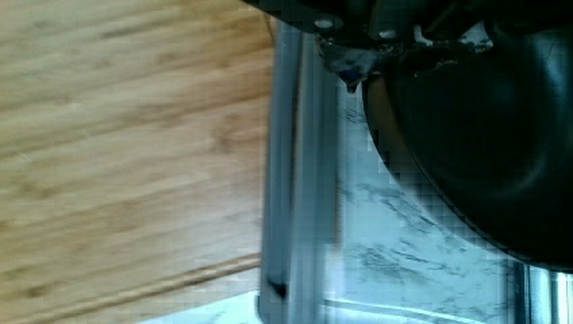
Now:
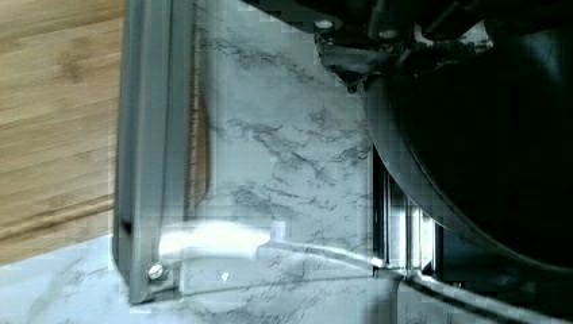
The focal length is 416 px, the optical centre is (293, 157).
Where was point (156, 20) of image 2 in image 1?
[308, 102]
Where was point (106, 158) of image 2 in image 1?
[251, 220]
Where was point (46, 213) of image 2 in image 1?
[200, 270]
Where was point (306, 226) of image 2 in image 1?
[436, 292]
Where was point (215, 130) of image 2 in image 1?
[345, 194]
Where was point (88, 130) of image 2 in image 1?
[236, 194]
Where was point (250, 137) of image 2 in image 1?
[378, 200]
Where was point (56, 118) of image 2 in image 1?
[210, 184]
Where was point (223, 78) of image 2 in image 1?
[352, 145]
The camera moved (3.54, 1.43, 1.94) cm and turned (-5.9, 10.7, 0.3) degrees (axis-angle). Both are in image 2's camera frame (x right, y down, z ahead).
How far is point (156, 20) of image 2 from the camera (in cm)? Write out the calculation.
Same point in image 1: (308, 102)
Lens distortion: small
With the camera's turn undone = (308, 102) rotated by (5.9, -10.7, -0.3) degrees = (229, 57)
Parallax in x = 229 - 156 = 73 px
Pixels from centre = 229 - 293 = -64 px
Depth = (focal length * move right - pixels from centre * move ahead) / parallax = (416 * 3.54 - (-64) * 1.94) / 73 = (1472.64 - (-124.16)) / 73 = 1596.8 / 73 = 21.9 cm
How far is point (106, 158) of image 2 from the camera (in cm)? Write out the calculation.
Same point in image 1: (251, 220)
Lens distortion: small
With the camera's turn undone = (251, 220) rotated by (5.9, -10.7, -0.3) degrees = (171, 179)
Parallax in x = 171 - 106 = 65 px
Pixels from centre = 171 - 293 = -122 px
Depth = (focal length * move right - pixels from centre * move ahead) / parallax = (416 * 3.54 - (-122) * 1.94) / 65 = (1472.64 - (-236.68)) / 65 = 1709.32 / 65 = 26.3 cm
